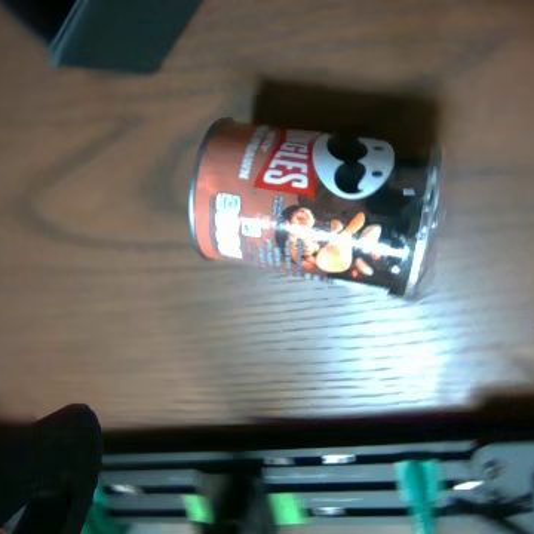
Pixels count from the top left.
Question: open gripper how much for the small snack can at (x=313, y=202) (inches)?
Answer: Somewhere near 2.4 inches.

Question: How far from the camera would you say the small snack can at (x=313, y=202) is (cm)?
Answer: Estimated at 19.5 centimeters.

